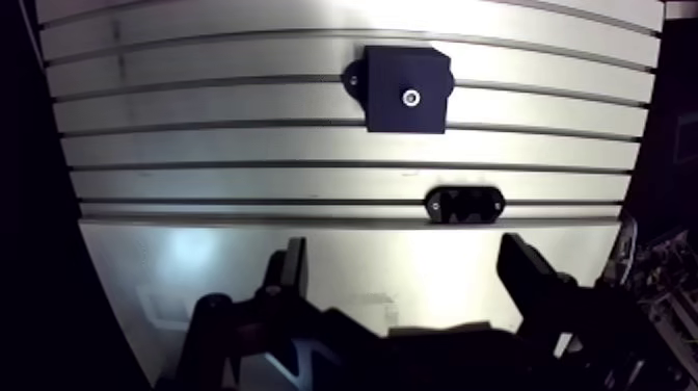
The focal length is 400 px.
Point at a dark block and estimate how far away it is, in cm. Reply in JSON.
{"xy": [405, 63], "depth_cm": 33.4}
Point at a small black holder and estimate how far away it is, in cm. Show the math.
Location: (464, 205)
Endpoints: (464, 185), (464, 223)
Size in the image = 223 − 185 = 38 px
True size ≈ 4.5 cm
Depth = focal length × true size ÷ size in the image = 400 × 4.5 ÷ 38 = 47.4 cm
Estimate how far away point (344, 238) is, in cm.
49.5
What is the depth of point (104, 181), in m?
0.472
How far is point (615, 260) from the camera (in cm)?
50.7
